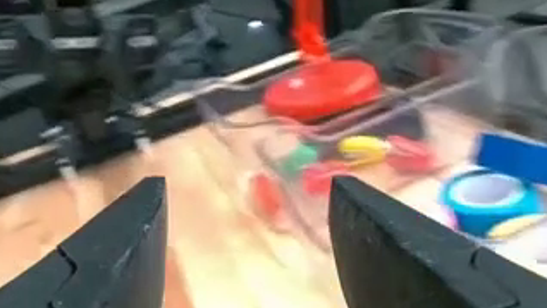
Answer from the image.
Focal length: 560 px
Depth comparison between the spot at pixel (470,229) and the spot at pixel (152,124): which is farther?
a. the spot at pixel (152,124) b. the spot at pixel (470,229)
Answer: a
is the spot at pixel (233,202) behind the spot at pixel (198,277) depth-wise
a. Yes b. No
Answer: a
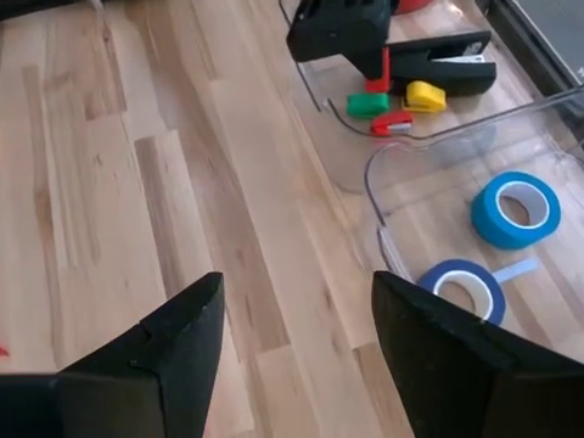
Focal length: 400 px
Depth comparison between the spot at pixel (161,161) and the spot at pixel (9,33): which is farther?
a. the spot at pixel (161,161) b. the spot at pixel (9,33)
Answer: b
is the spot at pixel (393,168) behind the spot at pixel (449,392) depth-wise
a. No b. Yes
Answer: b
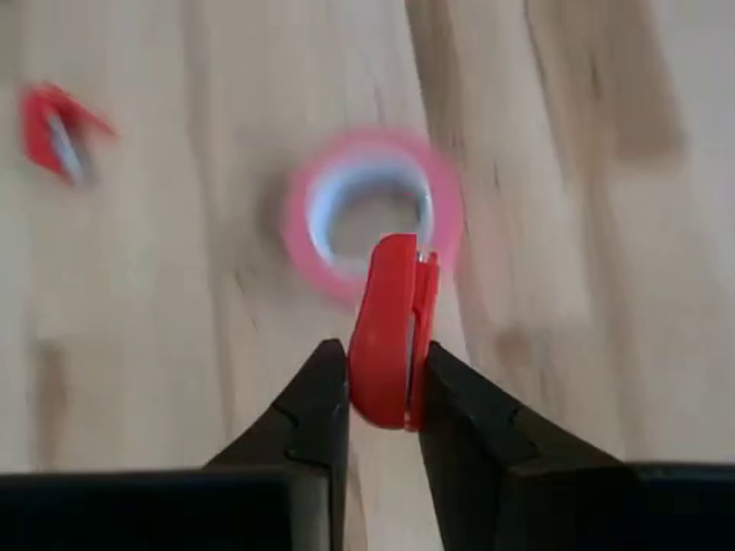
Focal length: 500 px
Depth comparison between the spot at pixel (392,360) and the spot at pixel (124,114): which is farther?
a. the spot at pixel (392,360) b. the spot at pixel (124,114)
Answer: b
